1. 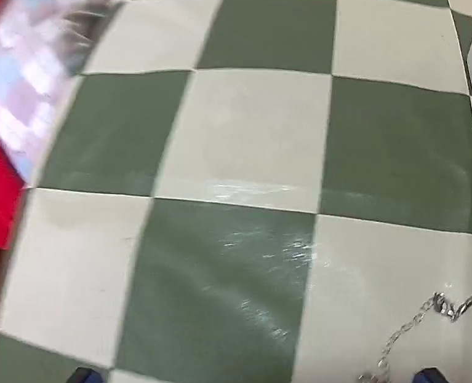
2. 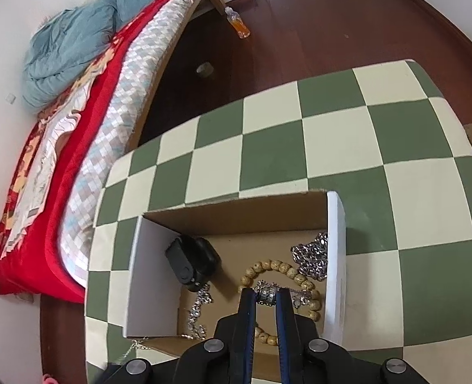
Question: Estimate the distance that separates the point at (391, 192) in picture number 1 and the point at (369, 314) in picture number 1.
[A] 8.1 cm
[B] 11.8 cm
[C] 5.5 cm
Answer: C

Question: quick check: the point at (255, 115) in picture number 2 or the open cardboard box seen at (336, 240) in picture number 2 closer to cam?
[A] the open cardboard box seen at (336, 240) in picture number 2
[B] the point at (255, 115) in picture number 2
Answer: A

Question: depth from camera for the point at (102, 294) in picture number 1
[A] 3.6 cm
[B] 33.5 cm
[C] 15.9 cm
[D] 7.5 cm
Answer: C

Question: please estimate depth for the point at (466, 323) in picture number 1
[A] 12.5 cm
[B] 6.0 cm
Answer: A

